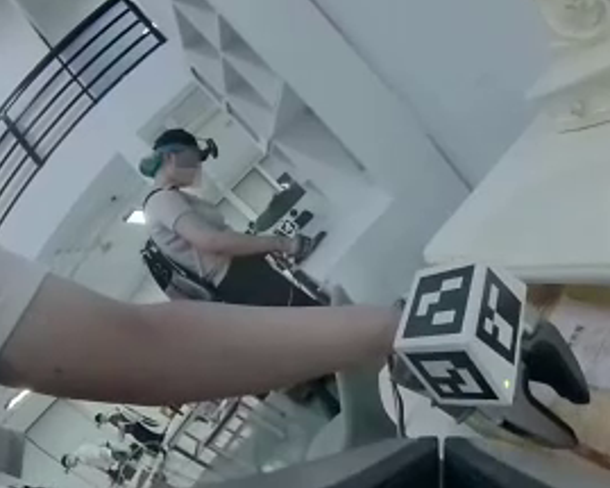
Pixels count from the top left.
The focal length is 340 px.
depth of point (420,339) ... 20 cm
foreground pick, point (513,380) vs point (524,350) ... point (513,380)
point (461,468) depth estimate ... 8 cm
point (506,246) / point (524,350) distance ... 18 cm
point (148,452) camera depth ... 334 cm
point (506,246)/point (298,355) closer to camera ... point (298,355)
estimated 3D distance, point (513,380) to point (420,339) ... 7 cm
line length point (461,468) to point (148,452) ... 422 cm
